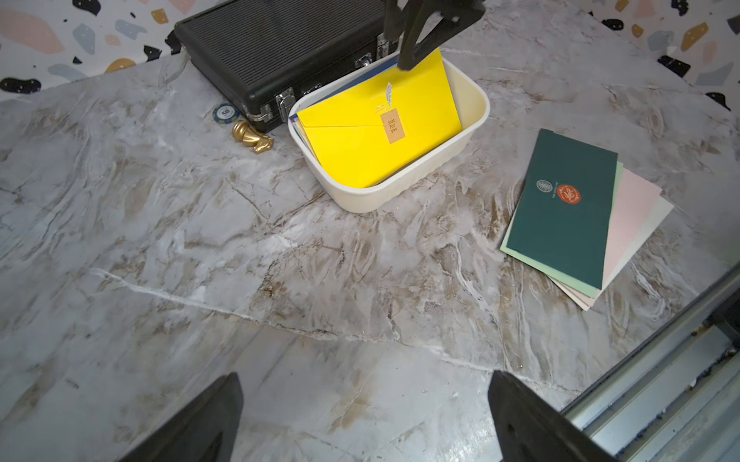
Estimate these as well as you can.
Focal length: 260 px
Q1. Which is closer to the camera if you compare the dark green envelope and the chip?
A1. The dark green envelope.

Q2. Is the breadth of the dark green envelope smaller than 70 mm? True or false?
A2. False.

